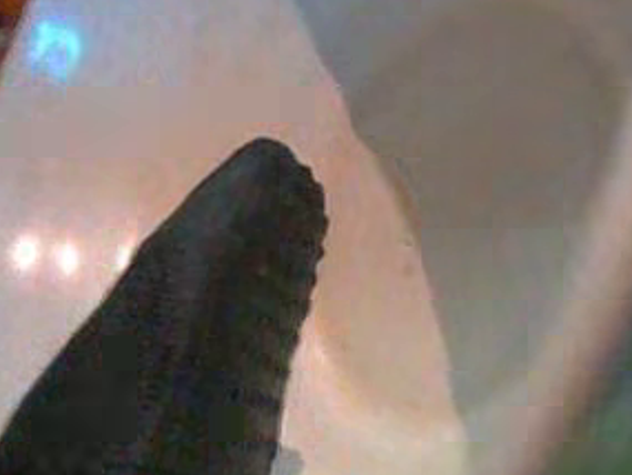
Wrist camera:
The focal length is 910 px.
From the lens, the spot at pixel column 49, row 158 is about 19.7 centimeters away.
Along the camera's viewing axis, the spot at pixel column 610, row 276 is 5.8 centimeters out.
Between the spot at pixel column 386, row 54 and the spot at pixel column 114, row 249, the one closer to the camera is the spot at pixel column 386, row 54.
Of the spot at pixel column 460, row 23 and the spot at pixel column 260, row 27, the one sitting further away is the spot at pixel column 260, row 27.
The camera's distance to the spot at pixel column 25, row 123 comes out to 19.9 centimeters.
